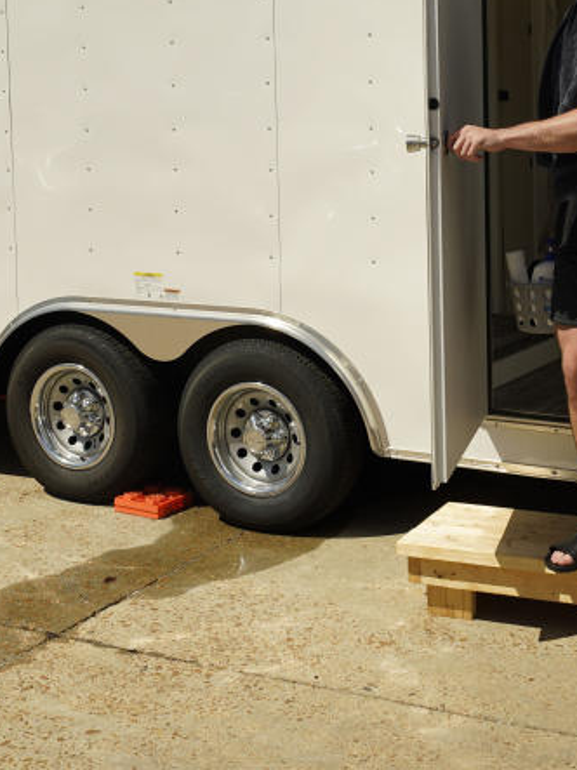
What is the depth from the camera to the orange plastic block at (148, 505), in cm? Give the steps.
Edges: (113, 502), (193, 502)
True size across the view ≈ 31.2 cm
Apparent size = 193 - 113 = 80 px
Focal length ≈ 1320 px
Distance = focal length × true size / apparent size = 1320 × 31.2 / 80 = 514.8 cm
